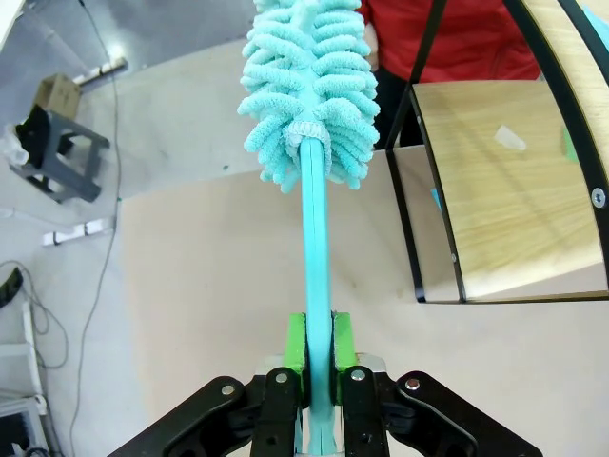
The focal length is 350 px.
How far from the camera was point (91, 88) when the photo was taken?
5.377 ft

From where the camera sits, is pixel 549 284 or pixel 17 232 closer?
pixel 549 284

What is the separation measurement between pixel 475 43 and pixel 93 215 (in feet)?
5.521

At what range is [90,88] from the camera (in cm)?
164.0

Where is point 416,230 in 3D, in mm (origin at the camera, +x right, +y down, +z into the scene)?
(137, -5, 430)

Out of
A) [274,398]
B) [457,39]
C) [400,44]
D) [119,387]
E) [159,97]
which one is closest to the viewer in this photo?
[274,398]

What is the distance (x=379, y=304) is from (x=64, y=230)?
1692mm

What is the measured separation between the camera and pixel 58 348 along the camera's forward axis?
1.333 meters

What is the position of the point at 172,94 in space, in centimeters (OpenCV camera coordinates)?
(-69.4, -71.1, 156.3)

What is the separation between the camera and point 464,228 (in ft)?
0.870

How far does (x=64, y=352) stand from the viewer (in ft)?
4.356

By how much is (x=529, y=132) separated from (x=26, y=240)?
215.6 cm

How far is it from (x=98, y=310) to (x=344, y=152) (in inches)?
62.95

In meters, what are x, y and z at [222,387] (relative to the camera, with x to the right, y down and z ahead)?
(-0.028, 0.048, 0.099)

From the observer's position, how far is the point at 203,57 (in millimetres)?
1597

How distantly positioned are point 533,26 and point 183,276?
45.1 centimetres

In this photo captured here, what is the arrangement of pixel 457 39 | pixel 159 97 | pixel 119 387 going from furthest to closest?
1. pixel 159 97
2. pixel 119 387
3. pixel 457 39

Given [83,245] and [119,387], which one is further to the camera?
[83,245]

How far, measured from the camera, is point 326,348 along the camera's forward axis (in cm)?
12.5

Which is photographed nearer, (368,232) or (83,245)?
(368,232)

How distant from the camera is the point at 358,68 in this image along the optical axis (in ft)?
0.461

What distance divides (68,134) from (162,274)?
61.79 inches

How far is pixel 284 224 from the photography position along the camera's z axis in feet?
1.454
